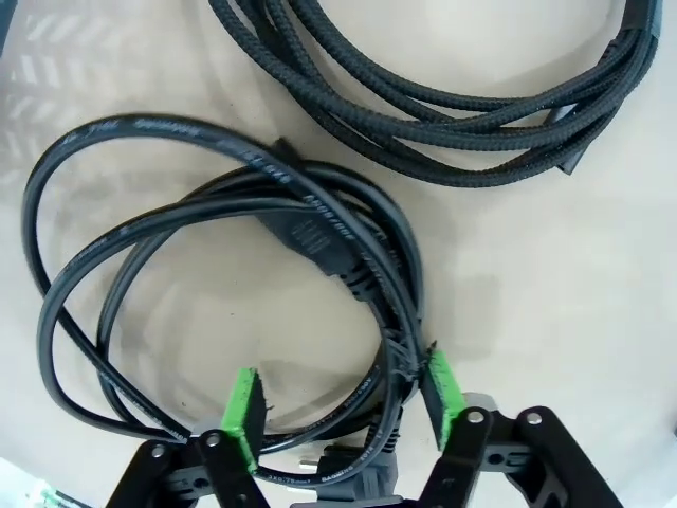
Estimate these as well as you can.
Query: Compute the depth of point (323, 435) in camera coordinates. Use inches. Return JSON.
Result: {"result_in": 6.6}
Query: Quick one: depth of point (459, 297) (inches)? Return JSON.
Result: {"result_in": 5.7}
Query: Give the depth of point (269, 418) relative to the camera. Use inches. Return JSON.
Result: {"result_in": 6.7}
